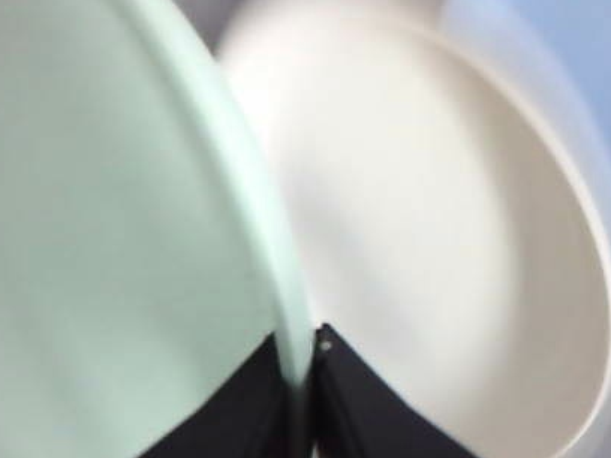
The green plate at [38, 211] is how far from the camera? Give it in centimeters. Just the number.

16.5

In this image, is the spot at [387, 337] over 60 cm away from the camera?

no

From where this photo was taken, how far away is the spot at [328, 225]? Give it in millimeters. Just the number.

313

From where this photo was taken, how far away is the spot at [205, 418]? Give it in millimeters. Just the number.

93

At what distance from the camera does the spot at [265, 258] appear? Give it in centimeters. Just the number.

12.3

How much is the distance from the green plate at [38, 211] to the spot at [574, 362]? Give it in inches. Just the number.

6.9

